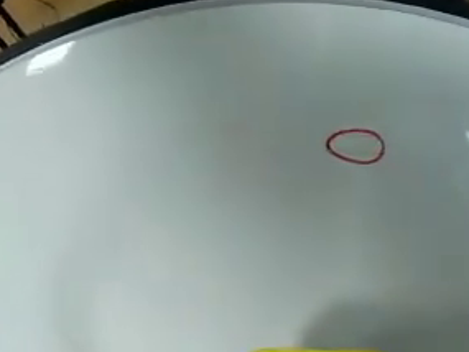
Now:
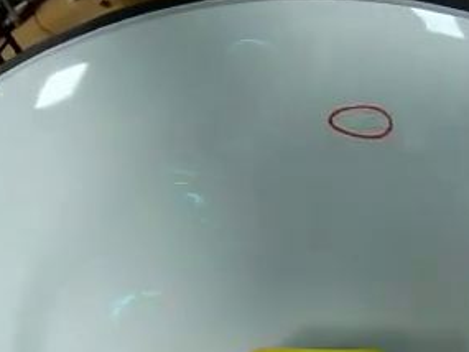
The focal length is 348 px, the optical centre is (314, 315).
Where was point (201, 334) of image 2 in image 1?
[199, 342]
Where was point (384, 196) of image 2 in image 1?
[371, 216]
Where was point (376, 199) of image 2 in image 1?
[363, 219]
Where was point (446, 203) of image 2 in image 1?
[430, 224]
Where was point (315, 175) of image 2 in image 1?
[307, 192]
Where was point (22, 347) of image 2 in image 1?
[26, 348]
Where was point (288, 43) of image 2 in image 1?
[287, 48]
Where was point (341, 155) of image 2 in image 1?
[333, 173]
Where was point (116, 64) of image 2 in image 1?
[112, 59]
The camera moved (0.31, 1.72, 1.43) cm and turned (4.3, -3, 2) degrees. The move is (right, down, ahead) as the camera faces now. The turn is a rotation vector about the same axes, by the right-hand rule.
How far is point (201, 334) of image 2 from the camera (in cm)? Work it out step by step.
Same point in image 1: (199, 342)
Lens distortion: small
Corrected for the turn = (199, 342) rotated by (-4.3, 3, -2) degrees = (219, 372)
Shift in y = 372 − 334 = 38 px
Pixels from centre = 372 − 315 = 57 px
Depth = (focal length × move down − pixels from centre × move ahead) / shift = (348 × 1.72 − 57 × 1.43) / 38 = (598.56 − 81.51) / 38 = 517.05 / 38 = 13.6 cm
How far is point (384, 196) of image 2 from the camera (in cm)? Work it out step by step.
Same point in image 1: (371, 216)
Lens distortion: too large to triangulate
Depth by eye ≈ 14.7 cm
